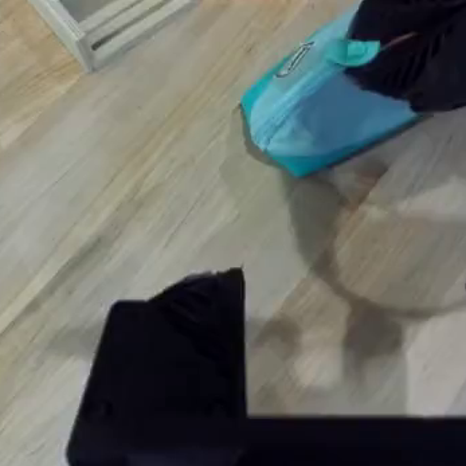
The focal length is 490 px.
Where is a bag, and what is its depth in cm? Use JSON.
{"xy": [321, 109], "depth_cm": 31.4}
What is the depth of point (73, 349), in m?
0.332
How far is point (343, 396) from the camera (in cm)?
34.1
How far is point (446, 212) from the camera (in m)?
0.377
